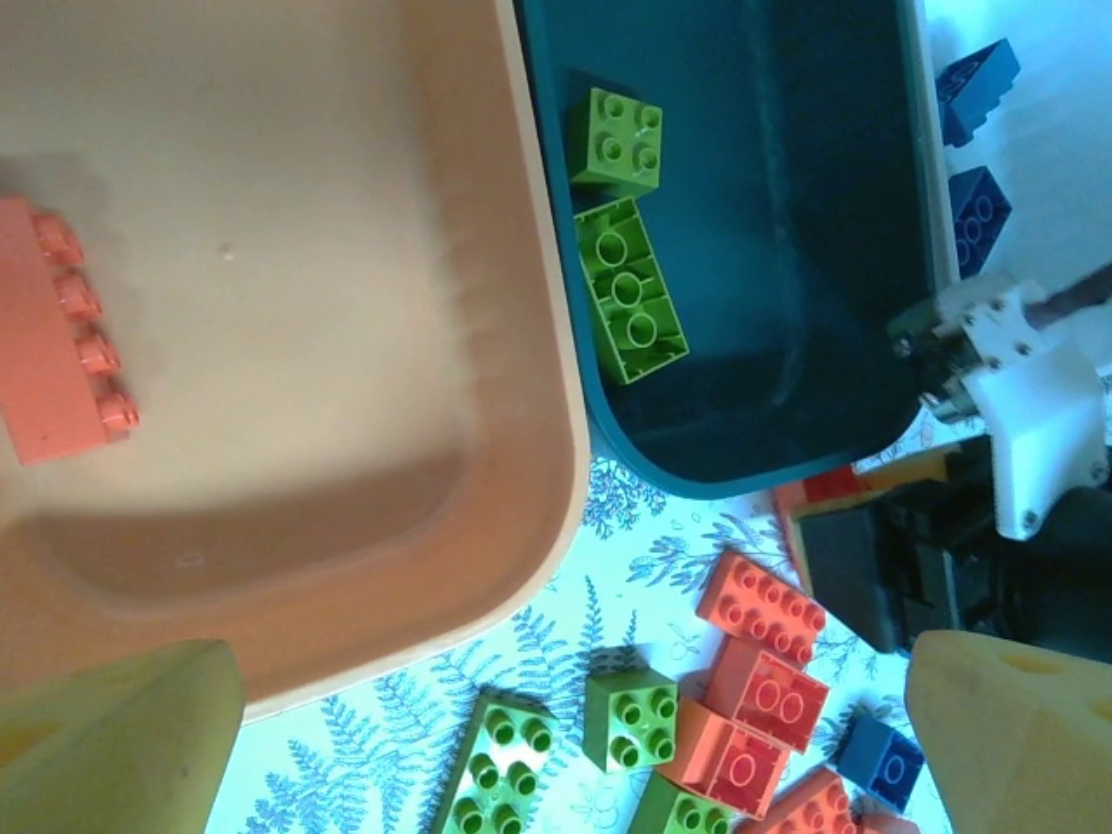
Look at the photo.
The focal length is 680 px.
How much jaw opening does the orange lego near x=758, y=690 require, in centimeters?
The breadth of the orange lego near x=758, y=690 is about 3.0 cm.
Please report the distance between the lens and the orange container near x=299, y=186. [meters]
The orange container near x=299, y=186 is at a depth of 0.220 m.
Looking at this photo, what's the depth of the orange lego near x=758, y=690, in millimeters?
In camera coordinates, the orange lego near x=758, y=690 has a depth of 287 mm.
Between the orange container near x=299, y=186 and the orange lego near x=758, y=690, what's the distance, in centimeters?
A straight line from the orange container near x=299, y=186 to the orange lego near x=758, y=690 would be 26.5 cm long.
